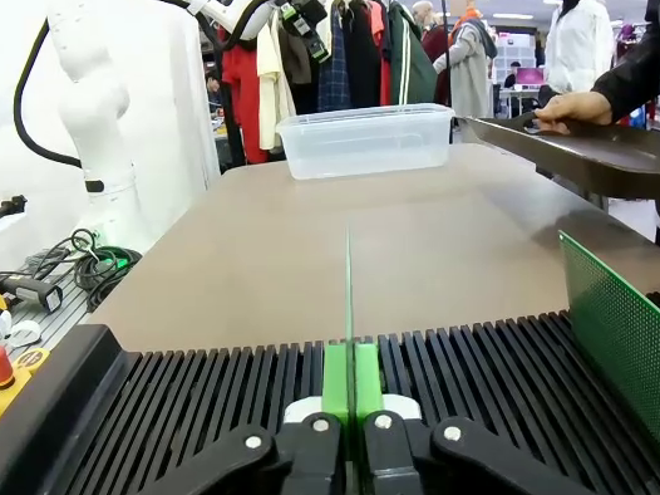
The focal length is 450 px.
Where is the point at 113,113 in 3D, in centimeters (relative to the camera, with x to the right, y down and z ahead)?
(-44.7, -27.3, 83.2)

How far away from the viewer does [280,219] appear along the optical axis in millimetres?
597

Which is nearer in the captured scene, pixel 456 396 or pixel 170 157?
pixel 456 396

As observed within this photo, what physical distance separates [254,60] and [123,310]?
1813 millimetres

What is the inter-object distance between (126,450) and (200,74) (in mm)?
2199

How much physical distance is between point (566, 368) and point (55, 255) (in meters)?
0.970

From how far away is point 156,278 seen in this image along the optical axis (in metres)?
0.450

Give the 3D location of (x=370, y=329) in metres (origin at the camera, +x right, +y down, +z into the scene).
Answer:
(0.028, 0.056, 0.306)

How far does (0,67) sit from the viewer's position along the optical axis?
47.13 inches

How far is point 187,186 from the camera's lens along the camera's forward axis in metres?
1.960

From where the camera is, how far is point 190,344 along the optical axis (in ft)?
1.028

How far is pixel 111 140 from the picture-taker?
839 millimetres

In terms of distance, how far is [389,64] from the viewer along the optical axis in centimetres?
181.2

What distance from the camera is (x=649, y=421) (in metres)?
0.165

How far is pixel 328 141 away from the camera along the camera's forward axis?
2.522 ft

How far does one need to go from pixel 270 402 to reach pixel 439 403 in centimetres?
9.2

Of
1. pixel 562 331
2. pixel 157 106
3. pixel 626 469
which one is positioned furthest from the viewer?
pixel 157 106

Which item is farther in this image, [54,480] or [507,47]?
[507,47]

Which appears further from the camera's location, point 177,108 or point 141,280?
point 177,108

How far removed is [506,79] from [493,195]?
783.5cm

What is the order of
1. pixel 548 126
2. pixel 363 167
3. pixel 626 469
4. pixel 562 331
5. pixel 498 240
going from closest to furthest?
pixel 626 469
pixel 562 331
pixel 498 240
pixel 548 126
pixel 363 167

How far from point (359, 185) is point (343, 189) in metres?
0.031

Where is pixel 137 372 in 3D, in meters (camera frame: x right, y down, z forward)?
(-0.124, 0.080, 0.267)
